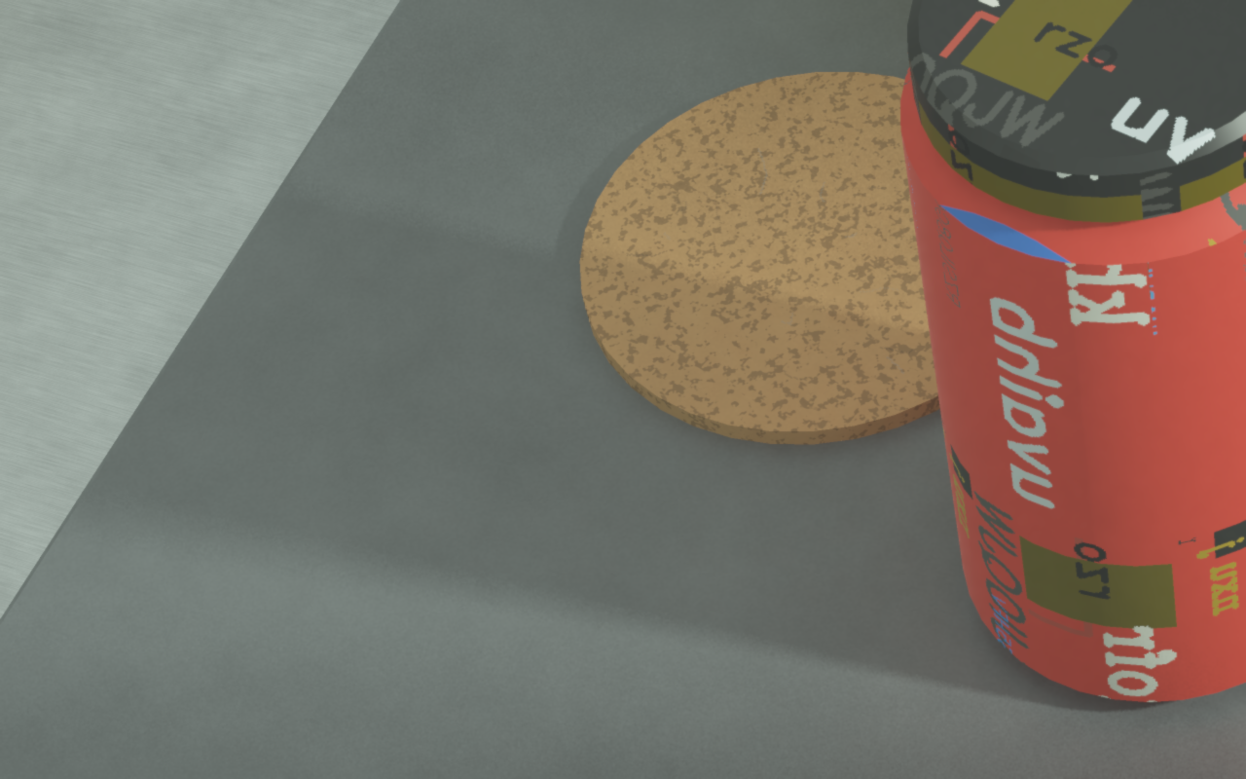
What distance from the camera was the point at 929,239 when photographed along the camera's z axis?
0.711 m

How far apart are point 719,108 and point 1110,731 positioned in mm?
172

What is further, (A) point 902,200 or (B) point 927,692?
(A) point 902,200

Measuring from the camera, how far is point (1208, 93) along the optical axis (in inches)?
26.64

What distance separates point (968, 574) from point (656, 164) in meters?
0.130

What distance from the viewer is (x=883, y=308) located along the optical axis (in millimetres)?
845

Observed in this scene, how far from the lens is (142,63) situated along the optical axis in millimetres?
1910

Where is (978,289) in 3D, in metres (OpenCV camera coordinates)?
(0.058, -0.016, 0.704)

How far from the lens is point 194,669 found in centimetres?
81.9

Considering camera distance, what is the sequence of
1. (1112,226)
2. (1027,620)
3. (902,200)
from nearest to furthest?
(1112,226)
(1027,620)
(902,200)

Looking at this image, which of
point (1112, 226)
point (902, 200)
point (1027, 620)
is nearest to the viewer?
point (1112, 226)

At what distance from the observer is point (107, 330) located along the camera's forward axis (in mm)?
1814

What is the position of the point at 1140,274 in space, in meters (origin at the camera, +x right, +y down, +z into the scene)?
(0.081, -0.018, 0.685)

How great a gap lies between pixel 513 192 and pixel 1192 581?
0.640ft

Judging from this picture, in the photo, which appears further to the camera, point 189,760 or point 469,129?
point 469,129

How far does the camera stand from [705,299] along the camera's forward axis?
0.853 m

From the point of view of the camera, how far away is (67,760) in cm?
81.0

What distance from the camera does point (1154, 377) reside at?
2.314 ft

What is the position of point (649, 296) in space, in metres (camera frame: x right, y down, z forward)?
(0.005, -0.018, 0.856)

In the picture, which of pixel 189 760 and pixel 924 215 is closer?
pixel 924 215

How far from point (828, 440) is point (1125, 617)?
0.305ft

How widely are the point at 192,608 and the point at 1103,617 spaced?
18.0 cm

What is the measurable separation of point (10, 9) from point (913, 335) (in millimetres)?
1163
